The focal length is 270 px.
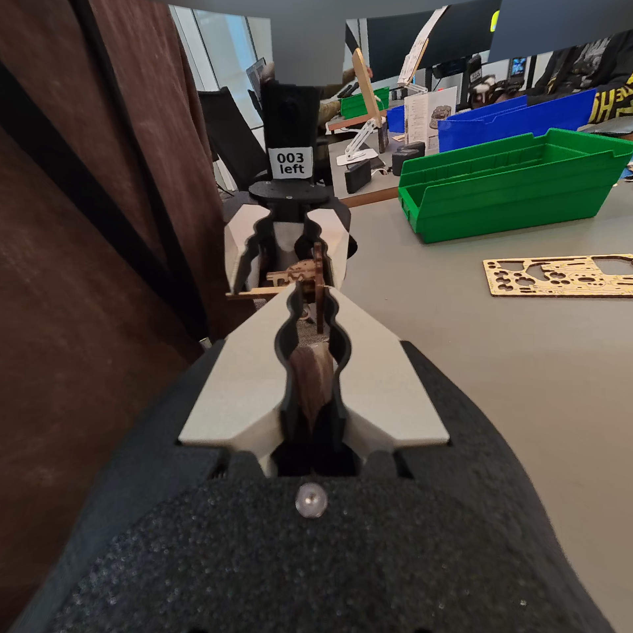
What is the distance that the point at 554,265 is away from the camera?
1.191 feet

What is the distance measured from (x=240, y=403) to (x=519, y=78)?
3.483ft

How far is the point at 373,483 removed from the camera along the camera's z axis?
0.052m

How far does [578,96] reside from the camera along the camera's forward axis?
0.634m

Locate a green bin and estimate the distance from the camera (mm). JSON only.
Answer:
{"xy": [514, 181], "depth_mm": 402}

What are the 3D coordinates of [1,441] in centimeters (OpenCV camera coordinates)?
(-12.9, 5.1, 10.9)

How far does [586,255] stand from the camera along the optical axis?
1.186 feet

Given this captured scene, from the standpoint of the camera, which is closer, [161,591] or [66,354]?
[161,591]

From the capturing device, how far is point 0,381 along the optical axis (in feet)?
0.378

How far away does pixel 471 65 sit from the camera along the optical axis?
2.906 m

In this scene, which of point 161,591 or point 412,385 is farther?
point 412,385

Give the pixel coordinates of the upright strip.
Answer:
[319,308]

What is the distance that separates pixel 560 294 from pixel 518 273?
0.194 ft

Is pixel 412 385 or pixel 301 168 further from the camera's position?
pixel 301 168

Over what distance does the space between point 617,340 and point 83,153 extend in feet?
1.525

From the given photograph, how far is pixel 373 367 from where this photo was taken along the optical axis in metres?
0.084

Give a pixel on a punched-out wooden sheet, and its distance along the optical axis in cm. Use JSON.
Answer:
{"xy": [562, 277], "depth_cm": 34.4}

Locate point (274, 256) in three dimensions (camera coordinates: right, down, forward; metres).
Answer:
(-0.040, -0.058, 0.256)

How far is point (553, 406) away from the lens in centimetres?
22.9

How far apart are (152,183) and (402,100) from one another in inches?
101.03
